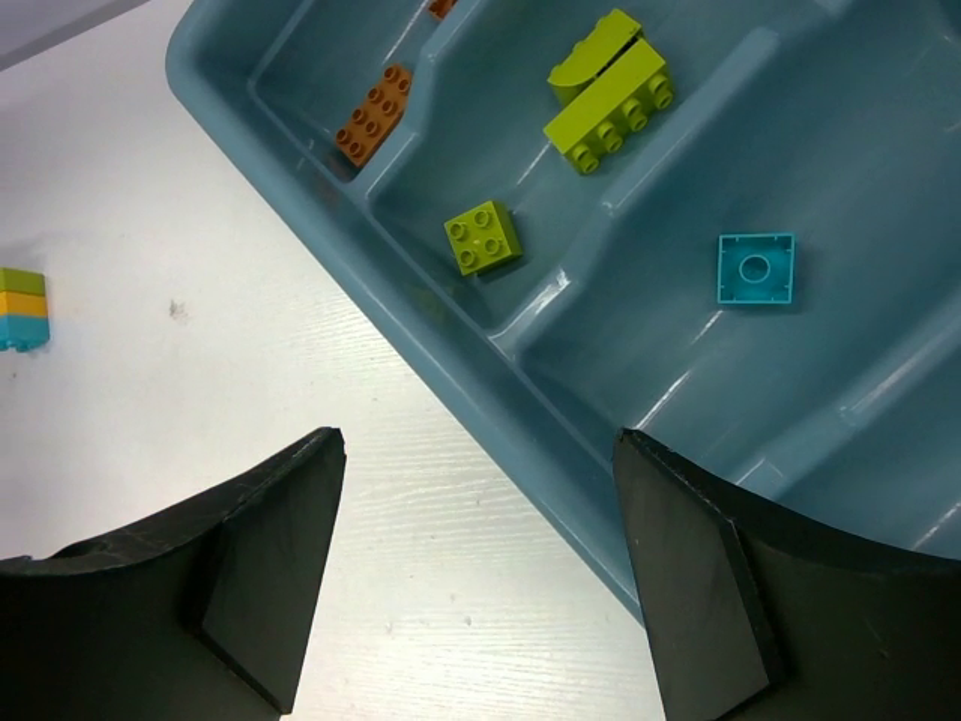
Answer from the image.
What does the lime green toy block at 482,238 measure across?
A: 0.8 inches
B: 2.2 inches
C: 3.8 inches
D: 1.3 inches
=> D: 1.3 inches
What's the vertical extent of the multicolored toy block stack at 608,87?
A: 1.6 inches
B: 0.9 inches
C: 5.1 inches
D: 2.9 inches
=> A: 1.6 inches
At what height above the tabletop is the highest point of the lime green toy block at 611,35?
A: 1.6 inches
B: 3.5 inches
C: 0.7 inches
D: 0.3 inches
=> A: 1.6 inches
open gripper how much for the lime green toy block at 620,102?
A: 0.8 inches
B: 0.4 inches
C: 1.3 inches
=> C: 1.3 inches
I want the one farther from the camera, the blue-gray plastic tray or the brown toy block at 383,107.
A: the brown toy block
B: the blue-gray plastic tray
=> A: the brown toy block
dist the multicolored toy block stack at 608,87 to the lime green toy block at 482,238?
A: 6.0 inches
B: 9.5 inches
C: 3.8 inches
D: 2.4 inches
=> C: 3.8 inches
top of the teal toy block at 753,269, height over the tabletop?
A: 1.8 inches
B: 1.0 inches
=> B: 1.0 inches
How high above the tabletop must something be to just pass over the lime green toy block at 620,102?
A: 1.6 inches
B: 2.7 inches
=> A: 1.6 inches
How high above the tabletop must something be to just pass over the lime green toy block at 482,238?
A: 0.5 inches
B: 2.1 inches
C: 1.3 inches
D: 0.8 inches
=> C: 1.3 inches
